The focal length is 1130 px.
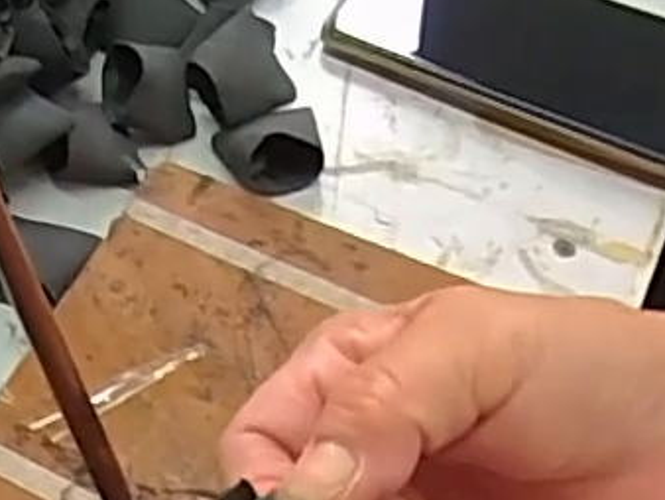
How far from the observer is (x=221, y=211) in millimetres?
429

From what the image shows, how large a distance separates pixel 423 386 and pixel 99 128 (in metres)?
0.254

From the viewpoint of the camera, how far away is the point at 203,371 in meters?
0.392

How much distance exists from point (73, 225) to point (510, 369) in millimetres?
245

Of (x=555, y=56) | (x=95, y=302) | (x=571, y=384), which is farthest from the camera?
(x=555, y=56)

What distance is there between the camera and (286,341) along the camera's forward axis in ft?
1.322

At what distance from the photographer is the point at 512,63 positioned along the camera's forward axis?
51.4cm

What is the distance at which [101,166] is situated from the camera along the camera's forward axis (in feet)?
1.442

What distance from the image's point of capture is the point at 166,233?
0.423 meters

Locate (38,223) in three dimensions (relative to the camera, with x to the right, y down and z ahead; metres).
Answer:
(-0.115, -0.010, 0.431)

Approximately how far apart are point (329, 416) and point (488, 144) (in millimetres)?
258

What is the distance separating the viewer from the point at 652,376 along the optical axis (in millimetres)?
250

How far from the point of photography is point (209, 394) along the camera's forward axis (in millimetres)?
389

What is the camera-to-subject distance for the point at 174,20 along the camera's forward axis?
483 mm

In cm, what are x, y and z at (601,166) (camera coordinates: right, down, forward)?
(10.3, -3.3, 45.8)

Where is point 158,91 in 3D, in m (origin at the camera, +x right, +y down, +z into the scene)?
(-0.070, -0.064, 0.445)

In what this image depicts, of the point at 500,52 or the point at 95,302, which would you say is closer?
the point at 95,302

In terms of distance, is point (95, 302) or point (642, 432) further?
point (95, 302)

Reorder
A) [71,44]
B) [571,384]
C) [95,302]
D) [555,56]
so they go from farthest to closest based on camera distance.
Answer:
[555,56], [71,44], [95,302], [571,384]

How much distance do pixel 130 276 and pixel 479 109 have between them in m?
0.161

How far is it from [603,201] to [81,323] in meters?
0.205

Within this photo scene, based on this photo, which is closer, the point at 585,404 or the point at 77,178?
the point at 585,404

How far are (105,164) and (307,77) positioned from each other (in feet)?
0.330
